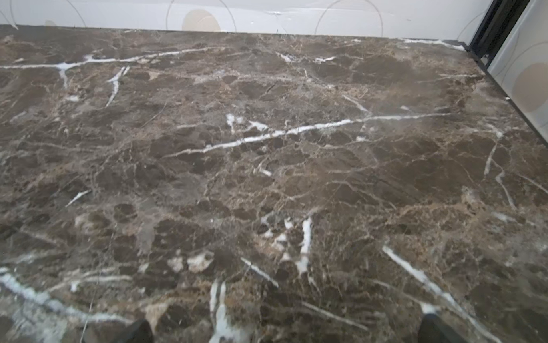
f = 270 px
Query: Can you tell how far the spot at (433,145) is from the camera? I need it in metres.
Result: The spot at (433,145) sits about 0.243 metres away.
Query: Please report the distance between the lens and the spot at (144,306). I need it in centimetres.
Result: Roughly 15.9 centimetres from the viewpoint.
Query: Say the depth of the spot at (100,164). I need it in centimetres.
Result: Maybe 22.7 centimetres.
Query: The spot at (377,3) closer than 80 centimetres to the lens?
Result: Yes
